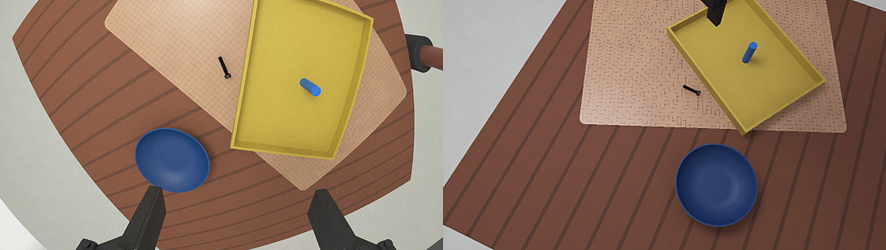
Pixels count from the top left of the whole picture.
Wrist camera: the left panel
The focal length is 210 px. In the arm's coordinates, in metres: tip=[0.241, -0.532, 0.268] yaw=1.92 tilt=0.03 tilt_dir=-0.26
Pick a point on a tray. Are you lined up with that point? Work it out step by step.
Tray: pixel (292, 57)
Going straight down, the gripper lands at: (233, 81)
Error right in the image ≈ 0.108 m
Error up in the image ≈ 0.054 m
Image right, in the arm's axes = (cos(yaw), sin(yaw)) = (cos(1.92), sin(1.92)) = (-0.342, 0.940)
Image up, in the arm's axes = (-sin(yaw), cos(yaw)) = (-0.940, -0.342)
Move = error right × image right + error up × image up = 0.108 × (-0.342, 0.940) + 0.054 × (-0.940, -0.342) = (-0.088, 0.083) m
Target = tip + move = (0.241, -0.532) + (-0.088, 0.083) = (0.153, -0.449) m
Length of the move = √((-0.088)² + 0.083²) = 0.121 m
Lined up (within 0.02 m)? 0.121 ≥ 0.02, so no
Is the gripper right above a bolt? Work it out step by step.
Bolt: pixel (224, 68)
Going straight down, the gripper lands at: (233, 81)
Error right in the image ≈ -0.018 m
Error up in the image ≈ 0.026 m
Image right, in the arm's axes = (cos(yaw), sin(yaw)) = (cos(1.92), sin(1.92)) = (-0.342, 0.940)
Image up, in the arm's axes = (-sin(yaw), cos(yaw)) = (-0.940, -0.342)
Move = error right × image right + error up × image up = -0.018 × (-0.342, 0.940) + 0.026 × (-0.940, -0.342) = (-0.018, -0.026) m
Target = tip + move = (0.241, -0.532) + (-0.018, -0.026) = (0.223, -0.558) m
Length of the move = √((-0.018)² + (-0.026)²) = 0.032 m
Lined up (within 0.02 m)? 0.032 ≥ 0.02, so no
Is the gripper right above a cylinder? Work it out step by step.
Cylinder: pixel (310, 87)
Going straight down, the gripper lands at: (233, 81)
Error right in the image ≈ 0.130 m
Error up in the image ≈ 0.011 m, after correcting for the viewing angle (in raw pixels, the point is below the landing spot)
Image right, in the arm's axes = (cos(yaw), sin(yaw)) = (cos(1.92), sin(1.92)) = (-0.342, 0.940)
Image up, in the arm's axes = (-sin(yaw), cos(yaw)) = (-0.940, -0.342)
Move = error right × image right + error up × image up = 0.130 × (-0.342, 0.940) + 0.011 × (-0.940, -0.342) = (-0.055, 0.118) m
Target = tip + move = (0.241, -0.532) + (-0.055, 0.118) = (0.186, -0.414) m
Length of the move = √((-0.055)² + 0.118²) = 0.130 m
Lined up (within 0.02 m)? 0.130 ≥ 0.02, so no
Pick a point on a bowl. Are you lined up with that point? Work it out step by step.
Bowl: pixel (172, 160)
Going straight down, the gripper lands at: (233, 81)
Error right in the image ≈ -0.132 m
Error up in the image ≈ -0.184 m
Image right, in the arm's axes = (cos(yaw), sin(yaw)) = (cos(1.92), sin(1.92)) = (-0.342, 0.940)
Image up, in the arm's axes = (-sin(yaw), cos(yaw)) = (-0.940, -0.342)
Move = error right × image right + error up × image up = -0.132 × (-0.342, 0.940) + (-0.184) × (-0.940, -0.342) = (0.218, -0.061) m
Target = tip + move = (0.241, -0.532) + (0.218, -0.061) = (0.459, -0.593) m
Length of the move = √(0.218² + (-0.061)²) = 0.226 m
Lined up (within 0.02 m)? 0.226 ≥ 0.02, so no
